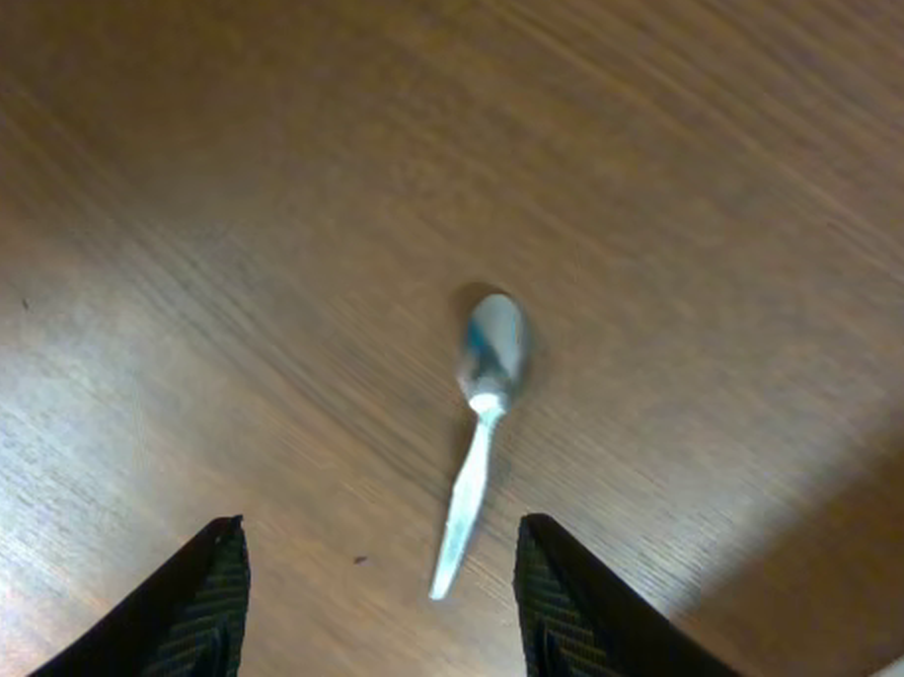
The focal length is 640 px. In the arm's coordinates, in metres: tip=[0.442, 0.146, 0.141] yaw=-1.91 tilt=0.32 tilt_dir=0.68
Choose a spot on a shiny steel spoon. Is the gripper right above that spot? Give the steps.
Shiny steel spoon: pixel (492, 364)
Spot straight below the gripper: (496, 304)
Offset right in the picture ≈ 0.000 m
Offset up in the picture ≈ -0.023 m
Picture right, in the arm's axes = (cos(yaw), sin(yaw)) = (cos(-1.91), sin(-1.91)) = (-0.333, -0.943)
Picture up, in the arm's axes = (-sin(yaw), cos(yaw)) = (0.943, -0.333)
Move = offset right × picture right + offset up × picture up = 0.000 × (-0.333, -0.943) + (-0.023) × (0.943, -0.333) = (-0.022, 0.008) m
Target = tip + move = (0.442, 0.146) + (-0.022, 0.008) = (0.420, 0.154) m
Distance to move = √((-0.022)² + 0.008²) = 0.023 m
Lined up (within 0.02 m)? 0.023 ≥ 0.02, so no
